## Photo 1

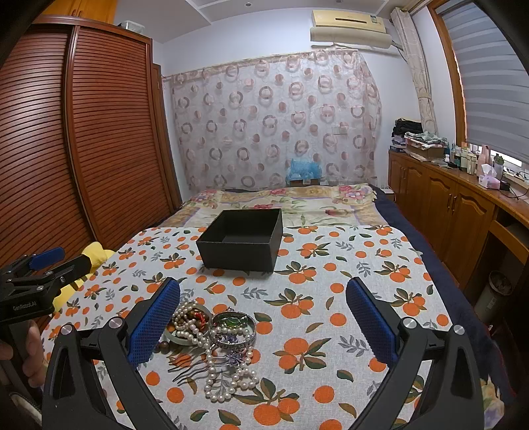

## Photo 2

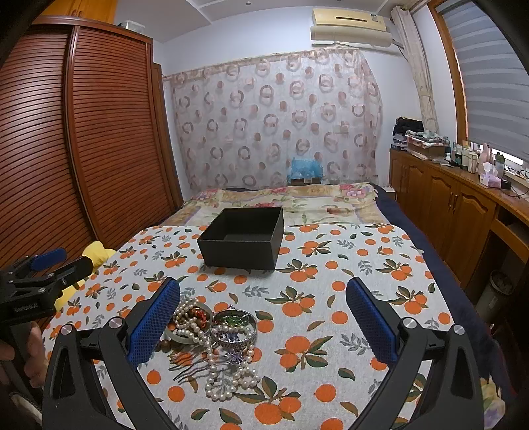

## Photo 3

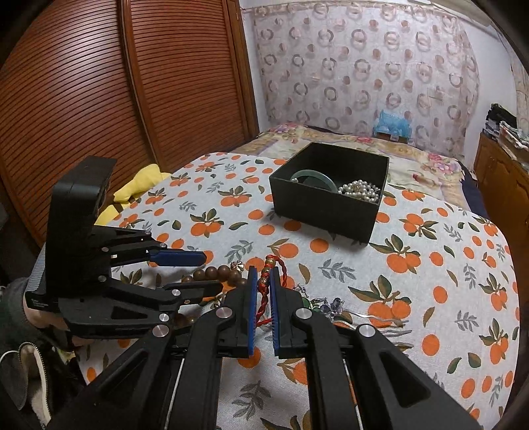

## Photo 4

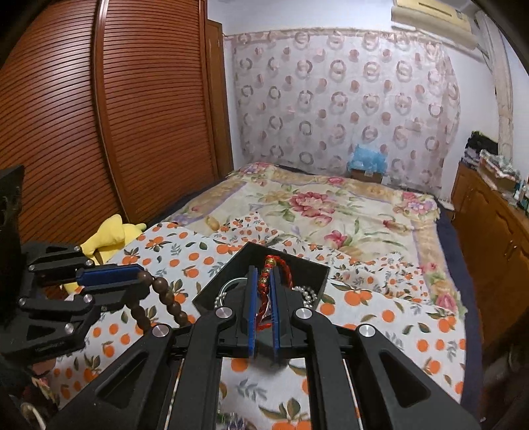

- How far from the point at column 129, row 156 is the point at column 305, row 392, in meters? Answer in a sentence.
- The actual distance between the point at column 305, row 392 and the point at column 129, row 156 is close to 1.02m.
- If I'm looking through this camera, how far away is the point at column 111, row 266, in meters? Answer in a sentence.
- Looking through the camera, the point at column 111, row 266 is about 0.13m away.
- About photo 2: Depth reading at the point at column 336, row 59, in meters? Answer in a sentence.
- The image puts the point at column 336, row 59 at a depth of 1.50m.
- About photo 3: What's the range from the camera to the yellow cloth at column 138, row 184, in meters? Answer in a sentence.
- The distance from the camera to the yellow cloth at column 138, row 184 comes out to 0.59m.
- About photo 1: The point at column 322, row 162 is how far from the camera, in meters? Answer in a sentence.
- The camera is separated from the point at column 322, row 162 by 2.06m.
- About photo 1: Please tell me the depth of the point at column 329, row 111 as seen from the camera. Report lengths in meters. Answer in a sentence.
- Along the camera's viewing axis, the point at column 329, row 111 is 1.80m out.
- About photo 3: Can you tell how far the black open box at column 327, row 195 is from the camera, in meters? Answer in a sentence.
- The range from the camera to the black open box at column 327, row 195 is 0.20m.
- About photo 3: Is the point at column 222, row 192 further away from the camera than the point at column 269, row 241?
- Yes
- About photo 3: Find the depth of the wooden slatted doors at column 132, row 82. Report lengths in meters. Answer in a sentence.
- The depth of the wooden slatted doors at column 132, row 82 is 0.58m.
